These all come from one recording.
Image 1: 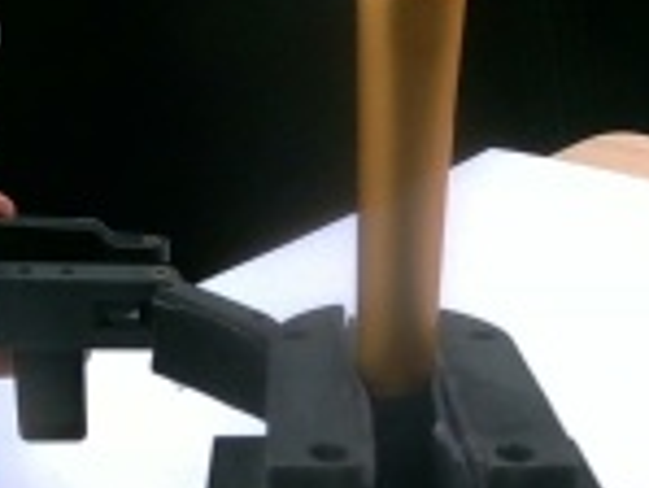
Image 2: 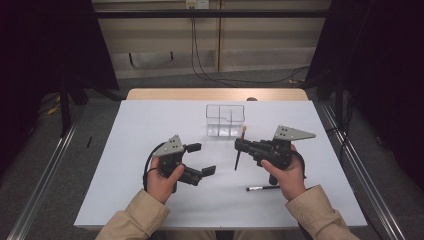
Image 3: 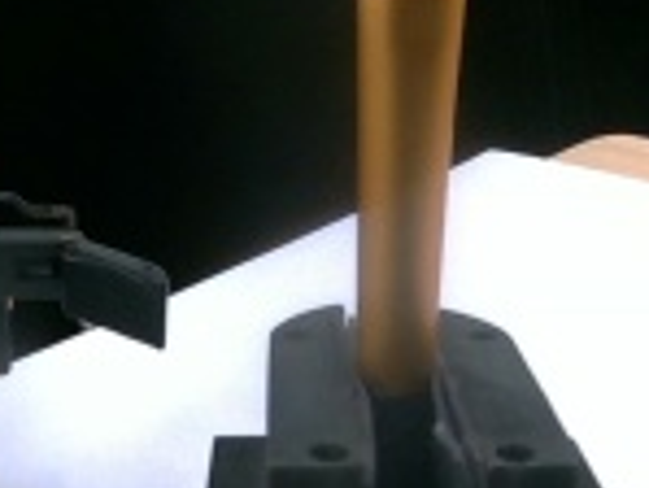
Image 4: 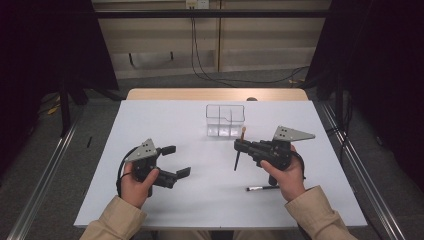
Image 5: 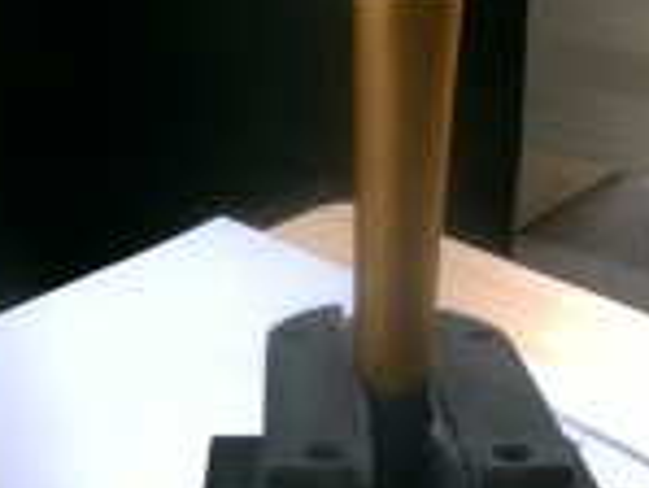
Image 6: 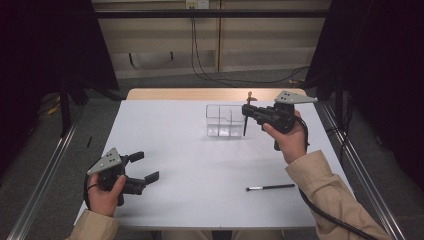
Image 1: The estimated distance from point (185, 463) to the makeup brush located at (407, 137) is 33.5 centimeters.
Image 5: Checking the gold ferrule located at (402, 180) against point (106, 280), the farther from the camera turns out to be point (106, 280).
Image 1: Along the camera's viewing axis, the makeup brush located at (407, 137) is 8.0 centimeters out.
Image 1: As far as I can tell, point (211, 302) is 22.5 centimeters from the camera.
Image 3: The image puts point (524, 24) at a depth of 153.3 centimeters.
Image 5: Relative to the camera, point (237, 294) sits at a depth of 54.5 centimeters.
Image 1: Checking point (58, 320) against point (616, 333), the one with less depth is point (58, 320).
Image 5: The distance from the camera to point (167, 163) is 112.2 centimeters.
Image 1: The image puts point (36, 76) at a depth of 116.1 centimeters.
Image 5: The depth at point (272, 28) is 119.3 centimeters.
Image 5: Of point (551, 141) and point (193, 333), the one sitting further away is point (551, 141).
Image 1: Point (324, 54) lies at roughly 137.1 centimeters from the camera.
